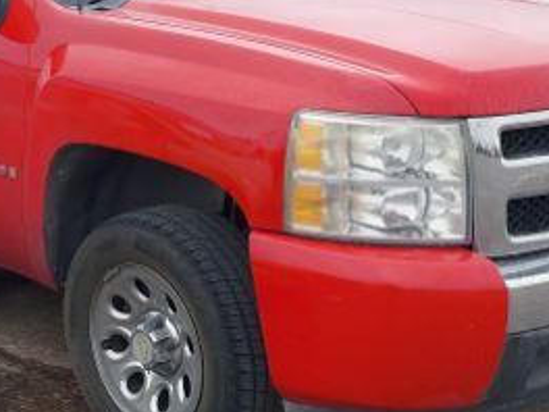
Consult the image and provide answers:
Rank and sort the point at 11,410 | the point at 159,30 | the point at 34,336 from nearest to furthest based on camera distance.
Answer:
the point at 159,30, the point at 11,410, the point at 34,336

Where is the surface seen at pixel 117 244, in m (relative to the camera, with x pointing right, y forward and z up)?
(-0.45, 3.09, -0.11)

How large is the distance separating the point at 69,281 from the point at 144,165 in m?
0.43

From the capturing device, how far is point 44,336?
4320mm

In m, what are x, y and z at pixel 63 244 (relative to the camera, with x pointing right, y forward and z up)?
(-0.67, 3.44, -0.12)

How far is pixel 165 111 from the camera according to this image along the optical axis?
2915mm

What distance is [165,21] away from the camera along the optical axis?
3110mm

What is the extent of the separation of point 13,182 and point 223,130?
99 cm

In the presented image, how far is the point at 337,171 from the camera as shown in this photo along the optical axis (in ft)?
8.57

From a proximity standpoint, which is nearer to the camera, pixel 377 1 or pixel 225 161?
pixel 225 161

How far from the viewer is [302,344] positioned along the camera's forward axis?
2.66m

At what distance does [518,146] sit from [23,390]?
6.54 ft

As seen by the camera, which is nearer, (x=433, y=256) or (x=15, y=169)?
(x=433, y=256)

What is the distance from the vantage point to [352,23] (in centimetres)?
306

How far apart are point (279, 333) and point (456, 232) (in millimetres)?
488

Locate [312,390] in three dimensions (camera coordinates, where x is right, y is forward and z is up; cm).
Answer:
(9, 270, -45)

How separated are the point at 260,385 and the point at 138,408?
499 mm

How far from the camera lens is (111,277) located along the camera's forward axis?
3.19 metres

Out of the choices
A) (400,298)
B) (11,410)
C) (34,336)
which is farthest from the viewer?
(34,336)

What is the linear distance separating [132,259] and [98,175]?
411 millimetres

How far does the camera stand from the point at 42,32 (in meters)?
3.33

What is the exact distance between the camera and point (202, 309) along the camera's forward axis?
288 cm

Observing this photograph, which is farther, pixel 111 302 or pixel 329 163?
pixel 111 302
